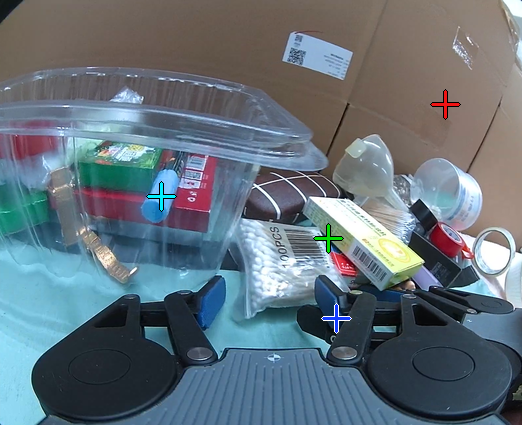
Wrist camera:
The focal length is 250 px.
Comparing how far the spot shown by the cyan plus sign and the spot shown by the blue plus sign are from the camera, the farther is the spot shown by the cyan plus sign.
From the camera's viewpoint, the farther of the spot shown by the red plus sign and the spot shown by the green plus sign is the spot shown by the red plus sign.
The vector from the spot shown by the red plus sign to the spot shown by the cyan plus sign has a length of 41.1 centimetres.
